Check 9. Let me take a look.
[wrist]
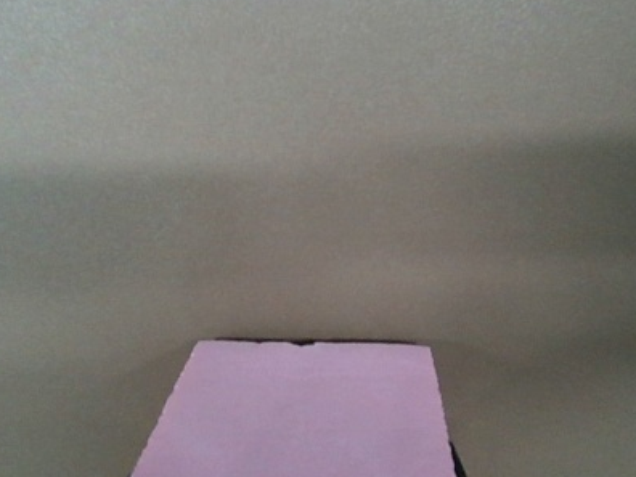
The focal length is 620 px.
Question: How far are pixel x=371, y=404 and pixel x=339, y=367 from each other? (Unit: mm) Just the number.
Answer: 16

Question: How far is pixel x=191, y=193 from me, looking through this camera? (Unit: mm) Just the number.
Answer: 159

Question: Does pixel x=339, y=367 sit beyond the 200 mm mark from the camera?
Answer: nope

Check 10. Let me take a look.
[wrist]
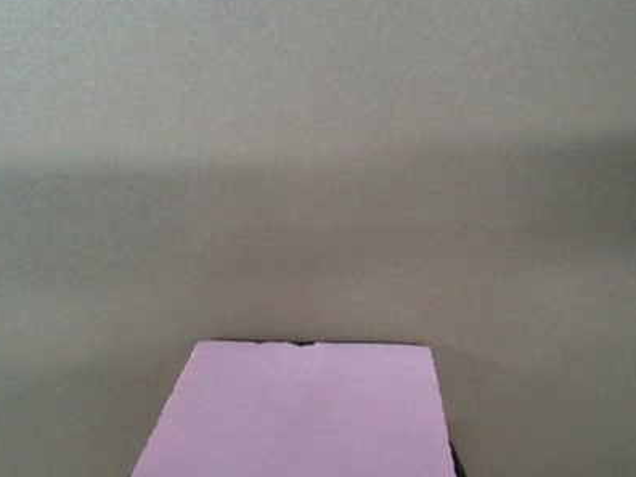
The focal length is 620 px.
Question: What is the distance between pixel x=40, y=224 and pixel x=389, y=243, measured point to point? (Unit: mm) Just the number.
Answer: 88

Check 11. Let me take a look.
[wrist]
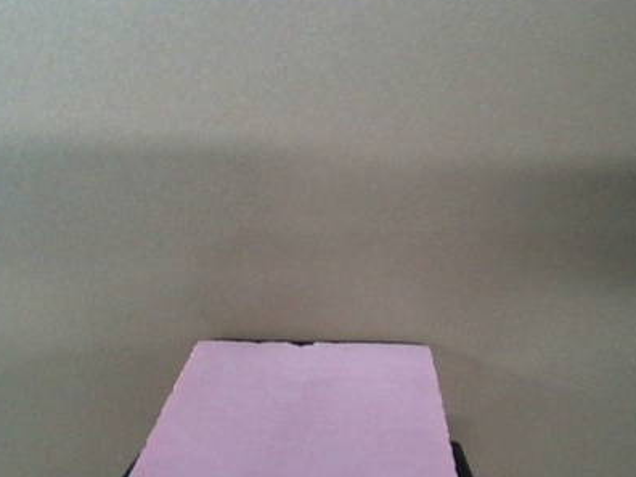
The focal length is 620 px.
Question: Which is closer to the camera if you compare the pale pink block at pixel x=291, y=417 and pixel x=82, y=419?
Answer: pale pink block at pixel x=291, y=417

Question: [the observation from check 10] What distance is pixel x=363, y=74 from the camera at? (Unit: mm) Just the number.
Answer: 147

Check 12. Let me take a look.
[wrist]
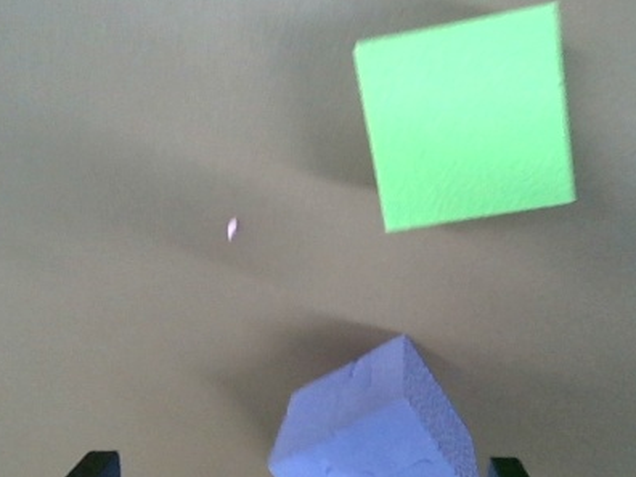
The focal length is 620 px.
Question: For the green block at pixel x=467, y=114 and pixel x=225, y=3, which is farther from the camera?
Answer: pixel x=225, y=3

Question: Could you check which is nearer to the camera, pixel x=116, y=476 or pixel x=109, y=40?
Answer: pixel x=116, y=476

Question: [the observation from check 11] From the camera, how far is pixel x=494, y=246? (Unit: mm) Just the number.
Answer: 157

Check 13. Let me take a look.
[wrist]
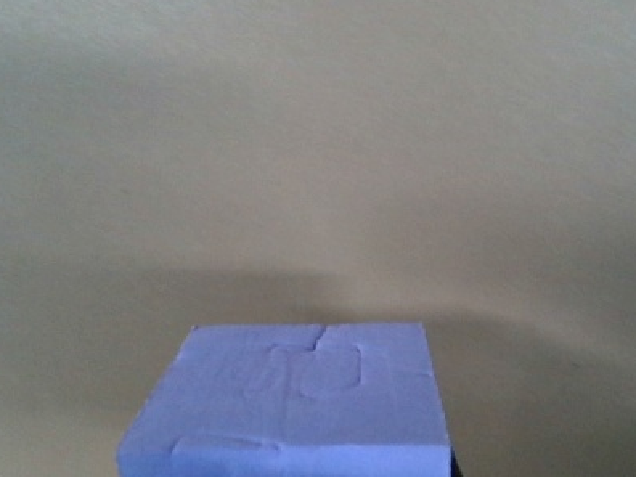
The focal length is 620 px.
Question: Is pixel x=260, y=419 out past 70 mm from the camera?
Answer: yep

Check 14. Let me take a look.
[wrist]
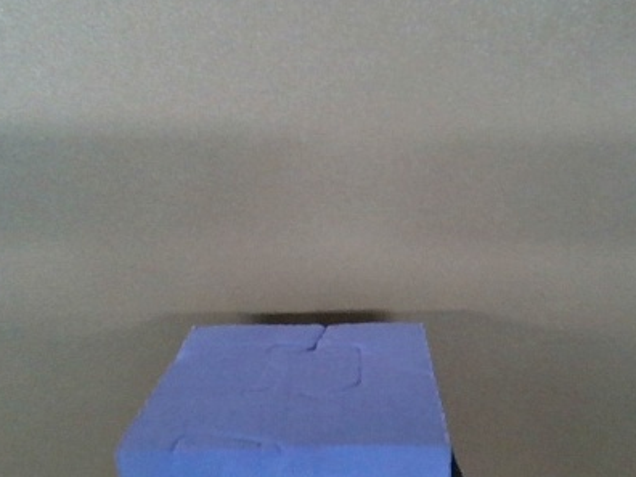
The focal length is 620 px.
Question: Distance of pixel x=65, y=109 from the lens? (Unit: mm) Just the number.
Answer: 174

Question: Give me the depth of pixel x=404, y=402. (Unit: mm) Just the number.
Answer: 124

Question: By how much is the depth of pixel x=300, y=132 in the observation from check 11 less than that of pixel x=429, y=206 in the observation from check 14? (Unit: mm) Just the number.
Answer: 25

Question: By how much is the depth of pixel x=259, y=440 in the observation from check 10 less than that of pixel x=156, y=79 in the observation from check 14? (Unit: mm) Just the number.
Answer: 45

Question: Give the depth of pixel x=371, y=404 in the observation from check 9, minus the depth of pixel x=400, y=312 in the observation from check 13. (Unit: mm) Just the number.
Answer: -79

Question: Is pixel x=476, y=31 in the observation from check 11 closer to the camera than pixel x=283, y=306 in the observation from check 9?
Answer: yep

